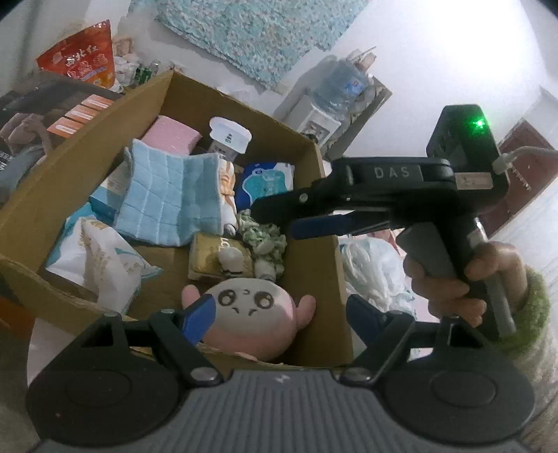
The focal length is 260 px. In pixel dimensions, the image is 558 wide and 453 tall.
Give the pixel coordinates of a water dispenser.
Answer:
(335,105)

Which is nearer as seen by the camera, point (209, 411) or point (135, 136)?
point (209, 411)

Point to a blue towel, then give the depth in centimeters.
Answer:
[171, 199], 29.9 centimeters

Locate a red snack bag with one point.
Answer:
(80, 59)

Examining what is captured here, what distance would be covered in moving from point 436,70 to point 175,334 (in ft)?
7.801

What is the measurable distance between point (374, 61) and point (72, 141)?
6.462 feet

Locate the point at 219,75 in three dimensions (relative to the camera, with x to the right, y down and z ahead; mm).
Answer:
(-414, -1086, 1475)

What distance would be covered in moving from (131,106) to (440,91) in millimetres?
2363

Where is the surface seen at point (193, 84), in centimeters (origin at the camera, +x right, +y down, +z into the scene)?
(-14.2, -24.7, 35.5)

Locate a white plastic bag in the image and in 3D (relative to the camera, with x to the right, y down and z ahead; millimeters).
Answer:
[373, 268], at (113, 39, 306)

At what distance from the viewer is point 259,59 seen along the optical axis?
1.419 m

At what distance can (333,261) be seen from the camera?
0.254 m

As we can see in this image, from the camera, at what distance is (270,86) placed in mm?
1593

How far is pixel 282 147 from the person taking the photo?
1.442 feet

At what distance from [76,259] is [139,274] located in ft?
0.208

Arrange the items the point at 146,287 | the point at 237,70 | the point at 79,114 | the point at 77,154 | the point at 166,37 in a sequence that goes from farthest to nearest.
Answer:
1. the point at 237,70
2. the point at 166,37
3. the point at 79,114
4. the point at 146,287
5. the point at 77,154

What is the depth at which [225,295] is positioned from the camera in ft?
0.690

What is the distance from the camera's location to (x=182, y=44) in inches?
48.61

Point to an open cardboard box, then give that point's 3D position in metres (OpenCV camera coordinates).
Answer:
(87,139), at (-0.184, -0.092, 0.185)

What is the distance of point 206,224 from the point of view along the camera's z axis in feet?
0.964

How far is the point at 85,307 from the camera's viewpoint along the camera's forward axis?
0.110 metres

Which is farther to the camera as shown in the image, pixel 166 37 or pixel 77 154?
pixel 166 37
